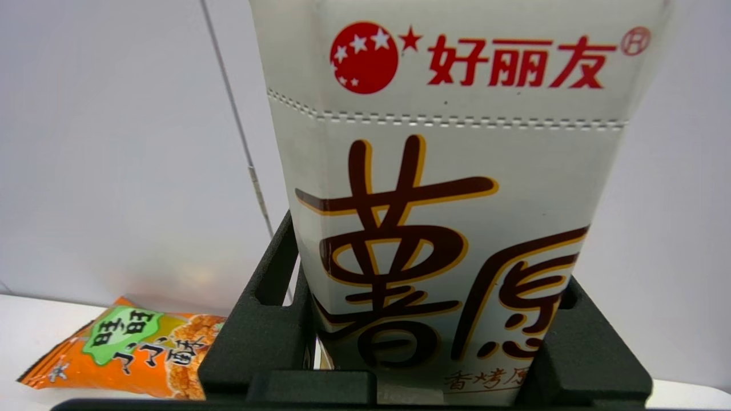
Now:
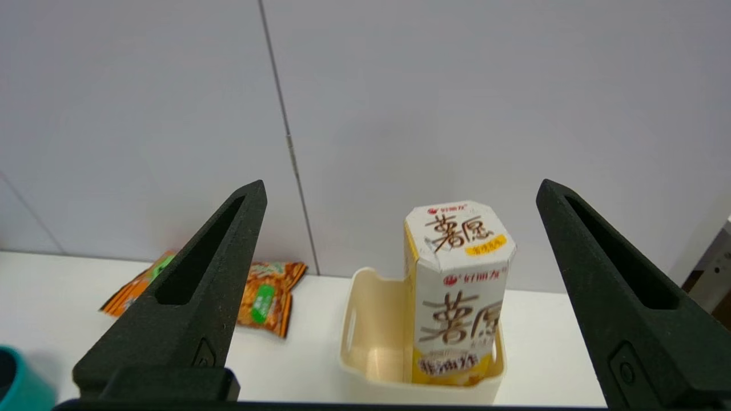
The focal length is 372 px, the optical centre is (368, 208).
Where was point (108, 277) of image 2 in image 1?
[51, 325]
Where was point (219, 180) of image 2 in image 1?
[172, 219]
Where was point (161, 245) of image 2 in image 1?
[115, 289]
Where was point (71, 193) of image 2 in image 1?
[5, 227]
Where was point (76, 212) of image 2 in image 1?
[14, 248]
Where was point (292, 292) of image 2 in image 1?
hidden
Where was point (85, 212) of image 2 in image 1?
[24, 248]
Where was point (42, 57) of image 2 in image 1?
out of view
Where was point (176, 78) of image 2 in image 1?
[103, 90]
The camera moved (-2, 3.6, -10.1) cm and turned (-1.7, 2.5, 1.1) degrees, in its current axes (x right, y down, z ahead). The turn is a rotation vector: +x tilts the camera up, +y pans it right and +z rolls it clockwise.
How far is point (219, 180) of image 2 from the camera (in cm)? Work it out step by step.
Match in image 1: (172, 219)
Lens distortion: small
Corrected for the turn = (172, 219) rotated by (1.7, -2.5, -1.1) degrees = (151, 212)
Shift in x = 151 − 219 = -68 px
Pixels from centre = 151 − 368 = -217 px
Depth = (focal length × move right − pixels from centre × move ahead) ÷ shift = (372 × (-2) − (-217) × (-10.1)) ÷ (-68) = (-744 − 2191.7) ÷ (-68) = -2935.7 ÷ (-68) = 43.2 cm
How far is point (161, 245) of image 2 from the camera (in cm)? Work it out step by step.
Match in image 1: (115, 289)
Lens distortion: small
Corrected for the turn = (115, 289) rotated by (1.7, -2.5, -1.1) degrees = (94, 285)
Shift in x = 94 − 161 = -67 px
Pixels from centre = 94 − 368 = -274 px
Depth = (focal length × move right − pixels from centre × move ahead) ÷ shift = (372 × (-2) − (-274) × (-10.1)) ÷ (-67) = (-744 − 2767.4) ÷ (-67) = -3511.4 ÷ (-67) = 52.4 cm
